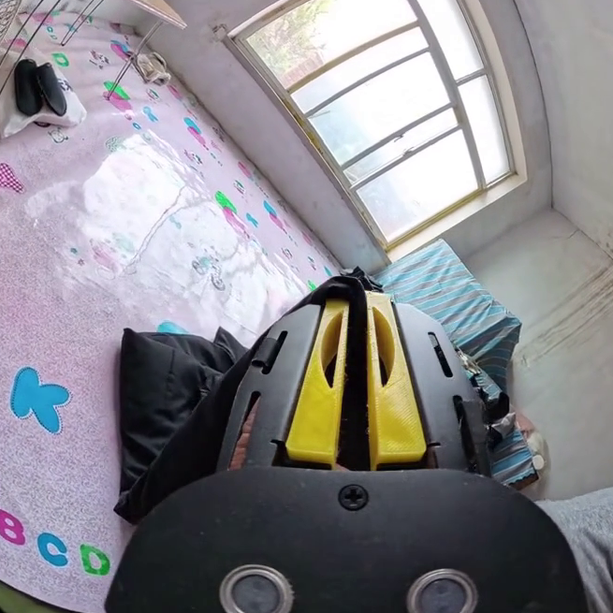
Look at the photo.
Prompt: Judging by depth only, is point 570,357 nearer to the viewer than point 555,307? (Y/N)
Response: Y

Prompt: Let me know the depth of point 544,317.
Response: Roughly 1.73 m from the viewpoint.

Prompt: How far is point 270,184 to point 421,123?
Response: It comes to 1.37 m.

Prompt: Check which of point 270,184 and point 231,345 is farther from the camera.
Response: It would be point 270,184.

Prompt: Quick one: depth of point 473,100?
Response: 1.52 m or so.

